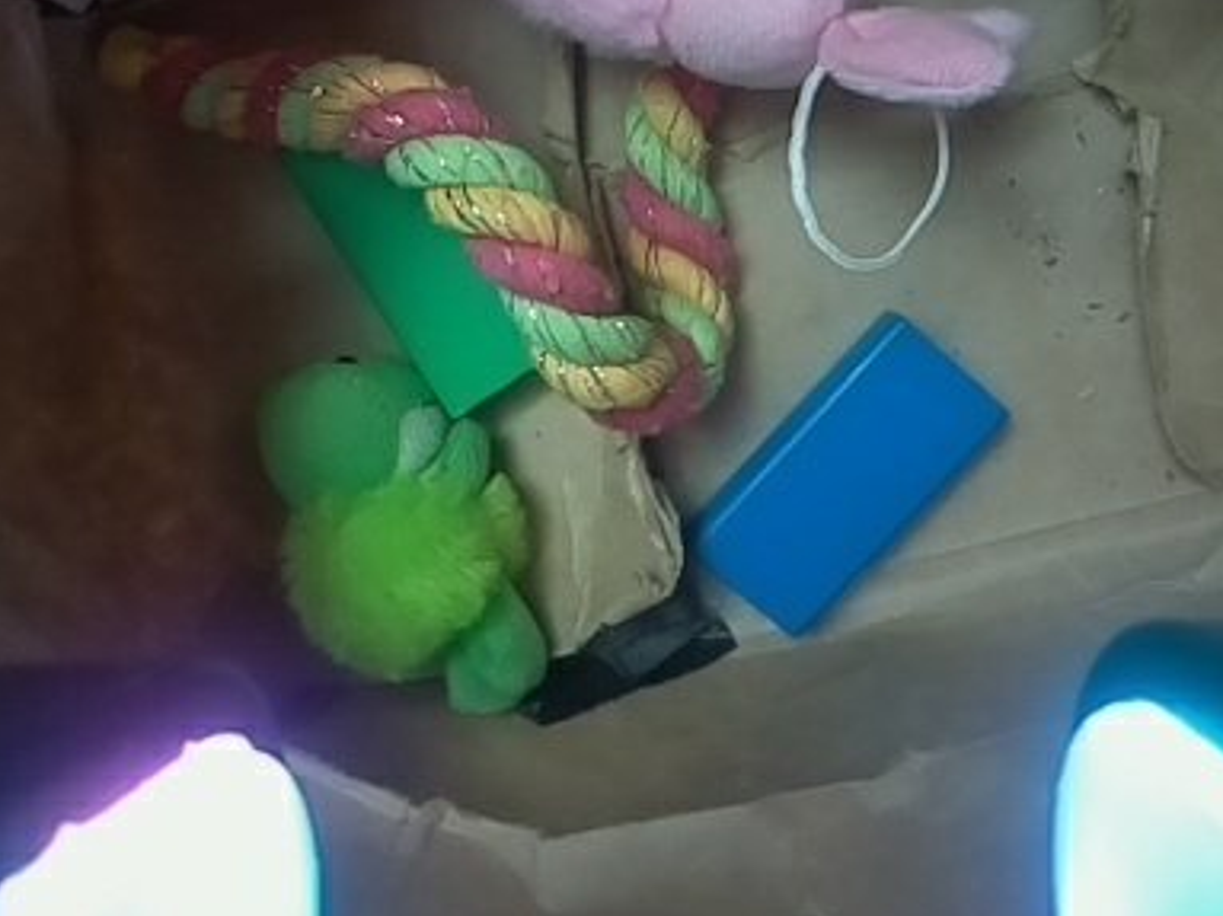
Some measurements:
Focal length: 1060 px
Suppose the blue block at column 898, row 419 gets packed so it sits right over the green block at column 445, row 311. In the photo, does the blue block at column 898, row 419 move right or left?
left
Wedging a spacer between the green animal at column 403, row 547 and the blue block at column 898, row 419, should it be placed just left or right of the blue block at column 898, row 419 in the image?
left
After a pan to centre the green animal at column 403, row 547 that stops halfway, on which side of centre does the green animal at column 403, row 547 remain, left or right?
left
